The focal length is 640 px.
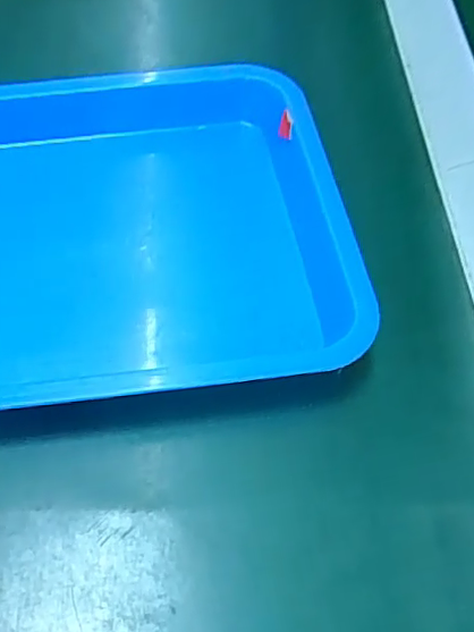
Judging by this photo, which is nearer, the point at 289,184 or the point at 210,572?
the point at 210,572

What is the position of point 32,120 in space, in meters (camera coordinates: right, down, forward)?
(-0.129, -0.118, 0.409)

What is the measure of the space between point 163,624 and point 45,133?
30.7cm

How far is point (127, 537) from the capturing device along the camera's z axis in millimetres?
275

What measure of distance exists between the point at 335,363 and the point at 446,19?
357 millimetres

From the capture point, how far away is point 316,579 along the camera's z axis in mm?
279

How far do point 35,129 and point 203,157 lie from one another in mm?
111

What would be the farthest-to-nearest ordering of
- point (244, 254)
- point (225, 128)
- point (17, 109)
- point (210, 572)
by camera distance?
point (244, 254)
point (225, 128)
point (17, 109)
point (210, 572)

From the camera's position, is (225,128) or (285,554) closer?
(285,554)

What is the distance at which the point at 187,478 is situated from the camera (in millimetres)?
297

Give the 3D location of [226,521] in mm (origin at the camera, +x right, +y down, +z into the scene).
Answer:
(-5, 96, 288)

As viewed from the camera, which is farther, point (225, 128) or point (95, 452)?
point (225, 128)

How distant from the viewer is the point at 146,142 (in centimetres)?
43.9

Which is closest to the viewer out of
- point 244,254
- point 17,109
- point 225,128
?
point 17,109

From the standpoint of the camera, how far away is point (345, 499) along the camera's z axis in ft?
0.99

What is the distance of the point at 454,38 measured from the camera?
1.778 feet

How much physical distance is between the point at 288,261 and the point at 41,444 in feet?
0.85

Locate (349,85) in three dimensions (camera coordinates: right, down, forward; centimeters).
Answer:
(7.6, -15.7, 50.1)

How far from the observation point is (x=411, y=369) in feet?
1.12

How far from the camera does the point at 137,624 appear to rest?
9.96 inches

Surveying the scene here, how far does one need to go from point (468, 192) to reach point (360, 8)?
18.2 cm

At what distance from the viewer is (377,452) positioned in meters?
0.32
